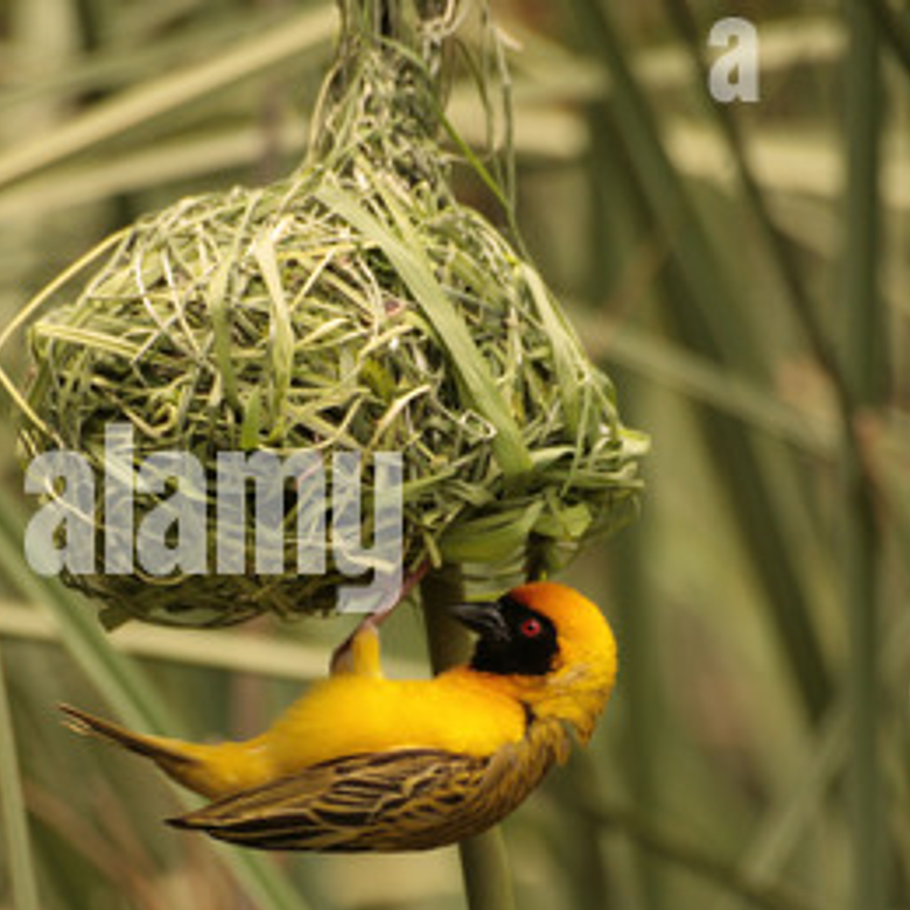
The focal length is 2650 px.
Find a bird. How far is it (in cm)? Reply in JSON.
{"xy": [404, 736], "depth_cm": 50.8}
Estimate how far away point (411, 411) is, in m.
0.535
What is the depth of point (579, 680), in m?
0.520
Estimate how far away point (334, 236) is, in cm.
54.8
